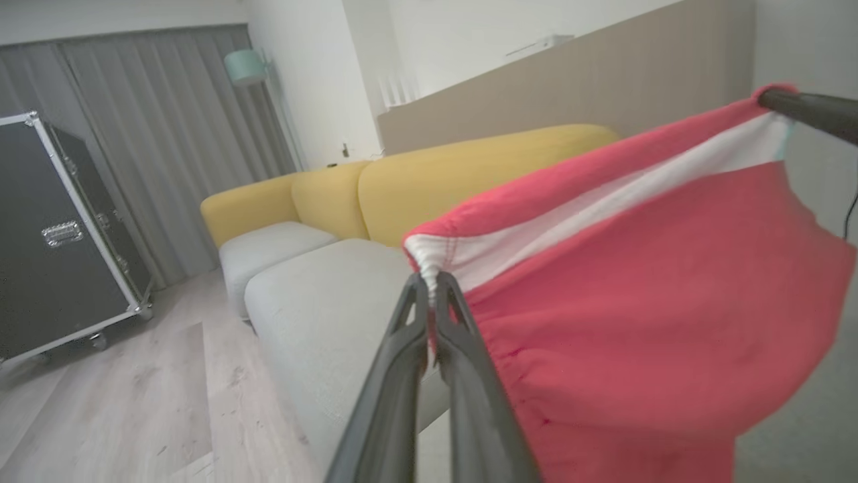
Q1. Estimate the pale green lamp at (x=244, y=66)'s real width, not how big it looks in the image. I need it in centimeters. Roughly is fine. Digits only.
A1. 31

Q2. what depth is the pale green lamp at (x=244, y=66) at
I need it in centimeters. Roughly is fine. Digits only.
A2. 250

